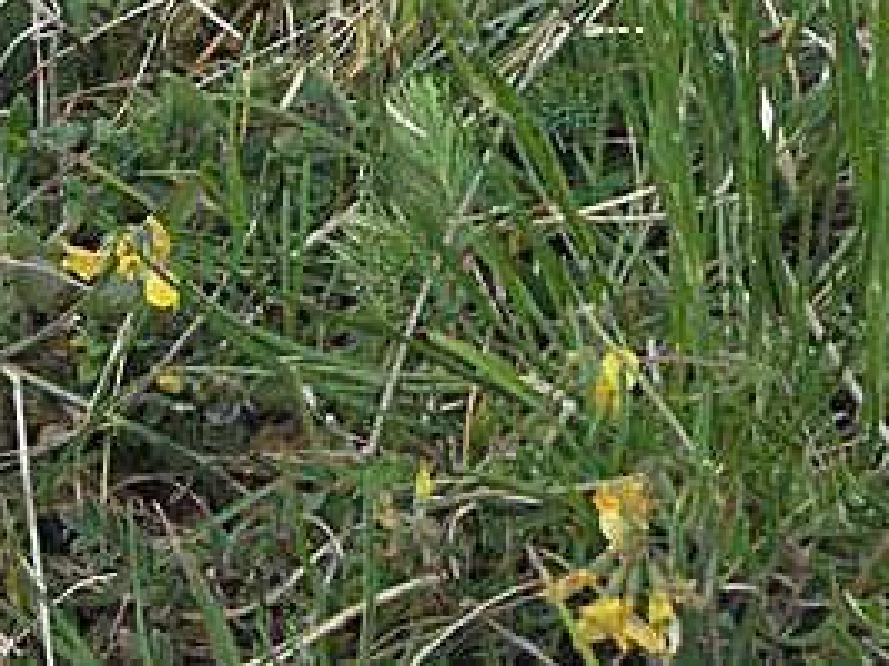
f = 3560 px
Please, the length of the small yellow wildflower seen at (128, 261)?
Roughly 1.8 centimetres

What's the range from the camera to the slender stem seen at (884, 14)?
Roughly 46.1 centimetres

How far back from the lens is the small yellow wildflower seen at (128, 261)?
Roughly 53.2 centimetres

